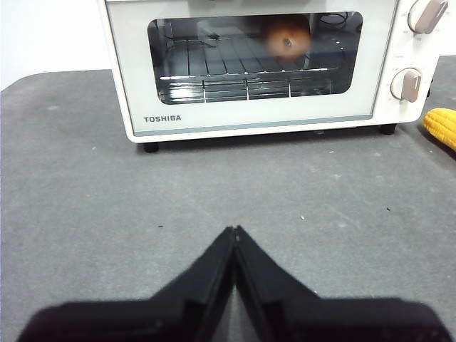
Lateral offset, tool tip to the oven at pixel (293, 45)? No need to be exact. 0.06 m to the right
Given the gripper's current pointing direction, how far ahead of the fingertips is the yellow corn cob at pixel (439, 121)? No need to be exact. 0.30 m
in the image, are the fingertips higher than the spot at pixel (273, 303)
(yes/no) Yes
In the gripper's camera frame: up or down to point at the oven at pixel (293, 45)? Up
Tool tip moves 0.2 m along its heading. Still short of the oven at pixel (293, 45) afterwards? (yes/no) Yes
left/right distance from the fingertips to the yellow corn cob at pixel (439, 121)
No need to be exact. 0.26 m to the right
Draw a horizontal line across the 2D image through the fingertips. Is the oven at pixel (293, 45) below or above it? Above
